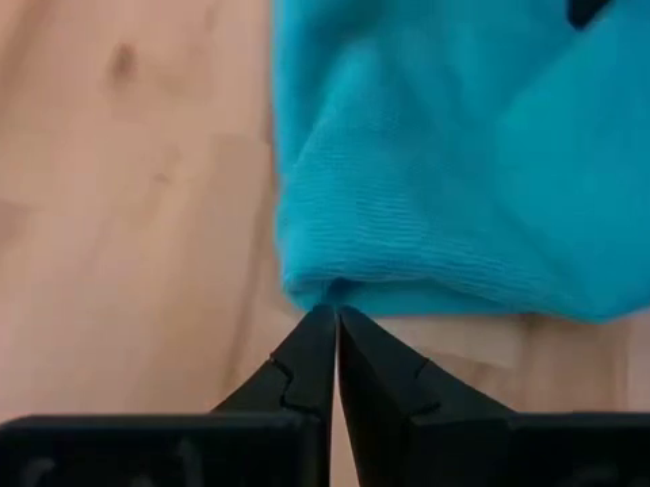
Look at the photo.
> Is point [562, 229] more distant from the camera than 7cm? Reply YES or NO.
YES
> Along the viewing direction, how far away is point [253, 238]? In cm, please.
15.9cm
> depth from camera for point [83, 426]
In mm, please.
33mm
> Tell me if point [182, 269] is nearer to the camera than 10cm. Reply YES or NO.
NO
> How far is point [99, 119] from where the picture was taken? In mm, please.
162mm
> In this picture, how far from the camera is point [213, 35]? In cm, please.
17.9cm
